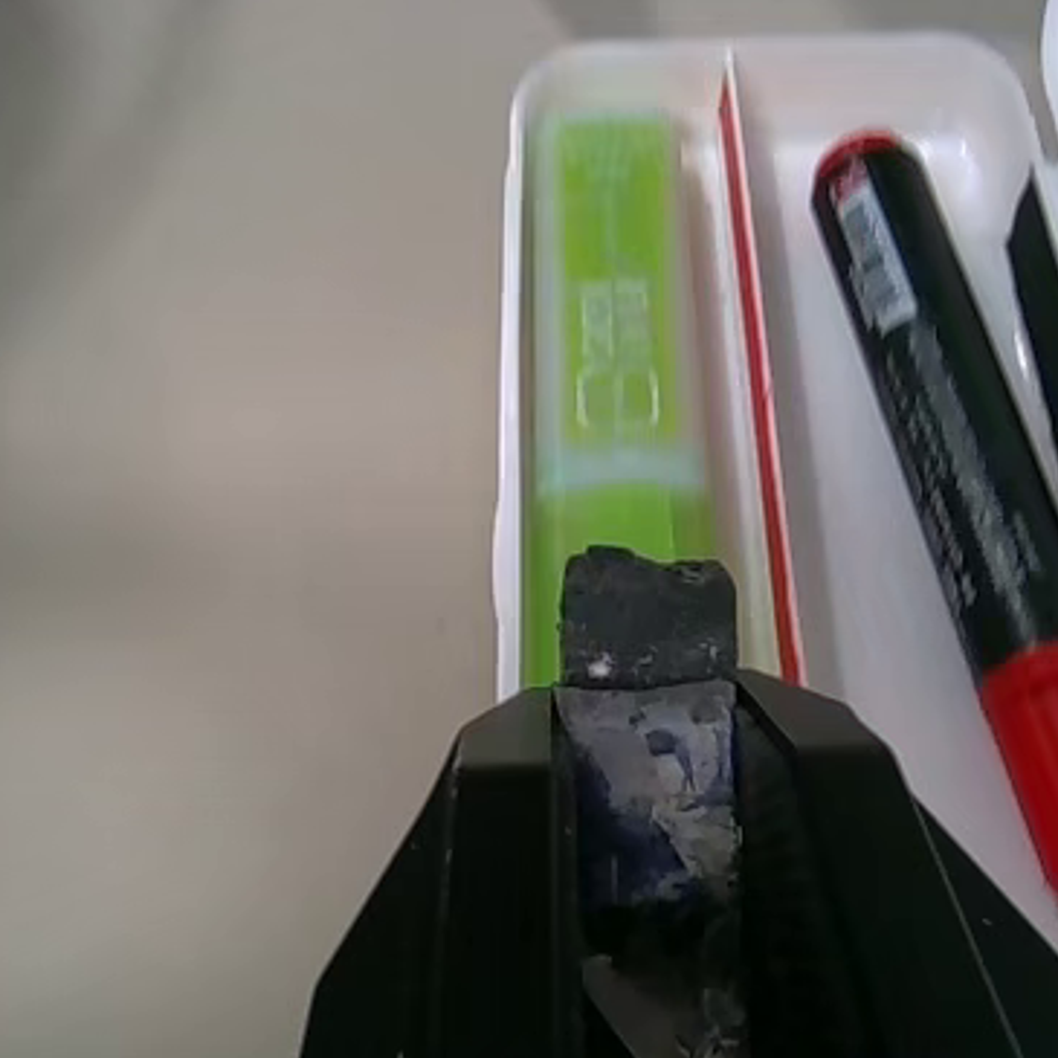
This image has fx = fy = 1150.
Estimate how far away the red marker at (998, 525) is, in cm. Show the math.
Actual size ≈ 1.6 cm
Opposite edges: (931, 548), (1049, 508)
Size in pixels = sqrt((1049 - 931)^2 + (548 - 508)^2) = 125 px
Distance from the camera = focal length * actual size / size in pixels = 1150 * 1.6 / 125 = 14.7 cm
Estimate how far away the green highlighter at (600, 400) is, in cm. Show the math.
Actual size ≈ 2.6 cm
Opposite edges: (531, 400), (697, 400)
Size in pixels = 697 - 531 = 166 px
Distance from the camera = focal length * actual size / size in pixels = 1150 * 2.6 / 166 = 18.0 cm
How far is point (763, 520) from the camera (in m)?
0.172
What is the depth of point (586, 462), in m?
0.169
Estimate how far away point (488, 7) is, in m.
0.233
